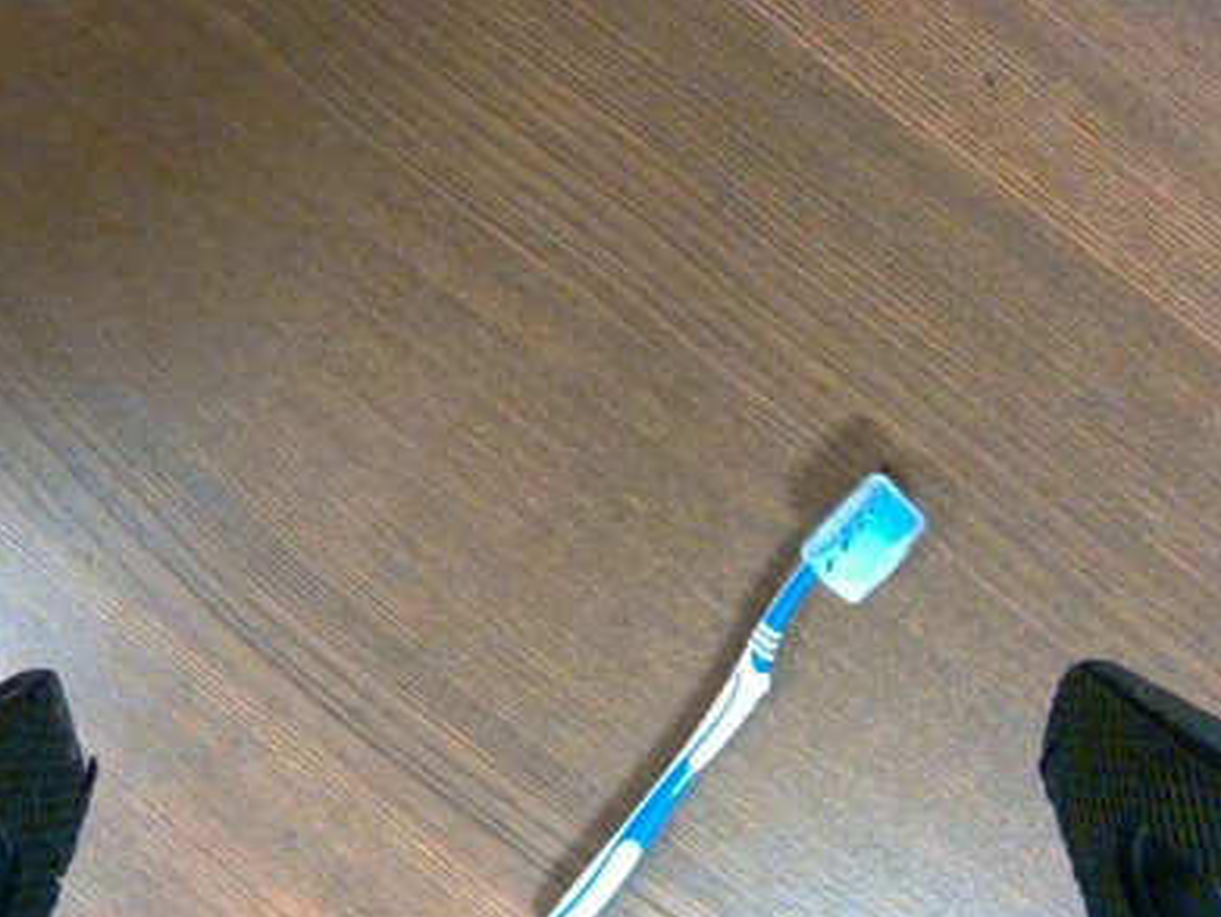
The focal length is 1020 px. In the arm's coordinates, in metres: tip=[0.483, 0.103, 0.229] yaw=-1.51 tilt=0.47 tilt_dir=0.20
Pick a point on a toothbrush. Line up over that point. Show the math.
Toothbrush: at (856, 549)
Where the gripper would land: (624, 475)
Error right in the picture ≈ 0.073 m
Error up in the picture ≈ -0.020 m
Picture right, in the arm's axes = (cos(yaw), sin(yaw)) = (cos(-1.51), sin(-1.51)) = (0.061, -0.998)
Picture up, in the arm's axes = (-sin(yaw), cos(yaw)) = (0.998, 0.061)
Move = error right × picture right + error up × picture up = 0.073 × (0.061, -0.998) + (-0.020) × (0.998, 0.061) = (-0.016, -0.074) m
Target = tip + move = (0.483, 0.103) + (-0.016, -0.074) = (0.467, 0.029) m
Distance to move = √((-0.016)² + (-0.074)²) = 0.076 m
Already lined up (within 0.02 m)? 0.076 ≥ 0.02, so no
